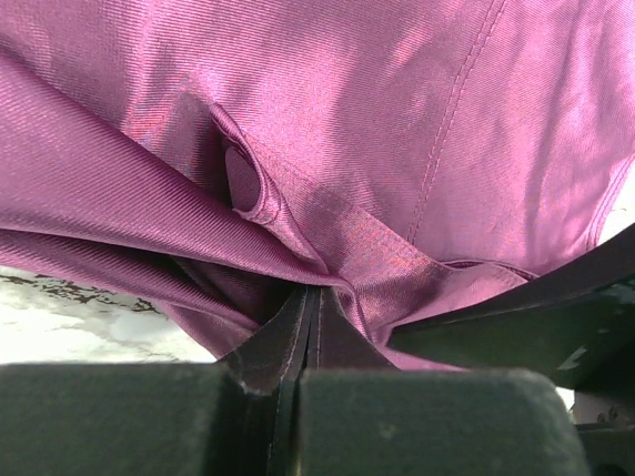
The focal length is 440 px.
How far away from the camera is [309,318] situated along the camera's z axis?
0.347 ft

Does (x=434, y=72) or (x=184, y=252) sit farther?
(x=434, y=72)

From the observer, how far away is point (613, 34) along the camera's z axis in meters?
0.18

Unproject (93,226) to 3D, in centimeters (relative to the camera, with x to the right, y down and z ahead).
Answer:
(-5.2, -0.3, 10.2)

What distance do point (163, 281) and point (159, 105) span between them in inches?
1.83

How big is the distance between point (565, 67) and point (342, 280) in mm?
125

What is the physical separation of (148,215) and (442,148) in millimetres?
105

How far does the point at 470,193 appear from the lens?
178mm

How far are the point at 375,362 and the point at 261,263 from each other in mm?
54

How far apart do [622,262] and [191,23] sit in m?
0.14

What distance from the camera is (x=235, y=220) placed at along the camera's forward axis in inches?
4.76

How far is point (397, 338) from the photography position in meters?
0.18

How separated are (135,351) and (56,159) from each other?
64mm

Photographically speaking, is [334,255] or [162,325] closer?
[162,325]

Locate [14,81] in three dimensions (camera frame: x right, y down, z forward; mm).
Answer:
(-61, -31, 88)

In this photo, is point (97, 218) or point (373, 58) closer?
point (97, 218)

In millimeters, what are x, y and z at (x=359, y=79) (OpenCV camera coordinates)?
(12, -47, 129)

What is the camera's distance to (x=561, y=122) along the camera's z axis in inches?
7.28

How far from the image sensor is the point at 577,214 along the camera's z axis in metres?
0.23

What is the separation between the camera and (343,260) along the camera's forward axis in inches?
6.26

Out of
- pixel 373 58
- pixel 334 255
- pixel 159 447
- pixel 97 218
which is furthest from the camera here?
pixel 334 255

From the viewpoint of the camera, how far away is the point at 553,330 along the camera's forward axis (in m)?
0.15

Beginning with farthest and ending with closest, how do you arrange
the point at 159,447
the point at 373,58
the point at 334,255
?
the point at 334,255 > the point at 373,58 > the point at 159,447
